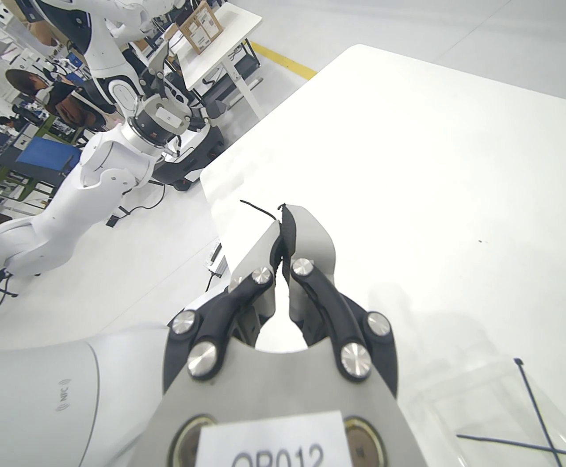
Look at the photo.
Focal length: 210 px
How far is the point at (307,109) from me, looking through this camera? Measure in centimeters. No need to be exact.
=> ~52 cm
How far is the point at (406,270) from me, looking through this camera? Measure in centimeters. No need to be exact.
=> ~28 cm
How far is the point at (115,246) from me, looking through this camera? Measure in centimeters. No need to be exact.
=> ~222 cm
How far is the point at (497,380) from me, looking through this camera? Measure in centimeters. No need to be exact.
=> ~21 cm
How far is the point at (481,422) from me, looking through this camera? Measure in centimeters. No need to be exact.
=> ~20 cm
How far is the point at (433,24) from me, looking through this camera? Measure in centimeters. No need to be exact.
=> ~126 cm
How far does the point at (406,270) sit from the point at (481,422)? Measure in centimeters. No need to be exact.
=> ~16 cm
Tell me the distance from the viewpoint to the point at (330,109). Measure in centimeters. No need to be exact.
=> ~48 cm
